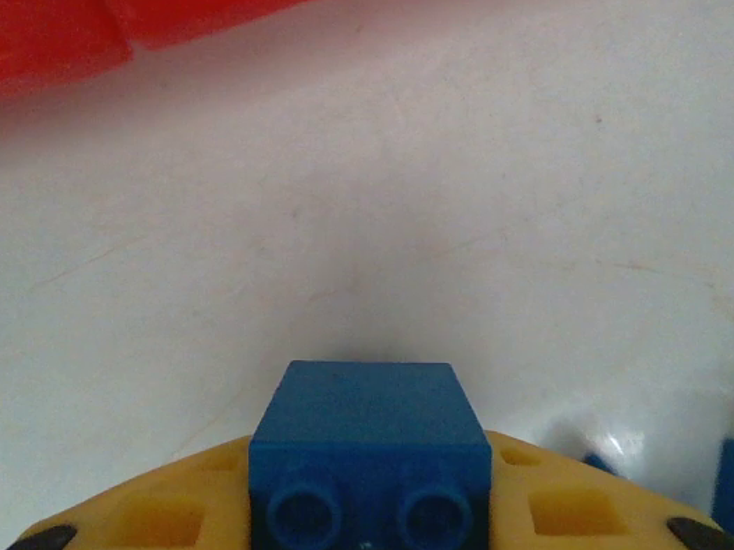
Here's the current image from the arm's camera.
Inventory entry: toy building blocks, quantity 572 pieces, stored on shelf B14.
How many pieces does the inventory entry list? 572 pieces
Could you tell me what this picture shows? A close-up view of a toy block held between two yellow gripper fingers above a pale, lightly scratched surface, with something red in the top left corner.
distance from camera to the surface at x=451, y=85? 0.117 m
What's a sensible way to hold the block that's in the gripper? Squeeze it gently by its opposite sides.
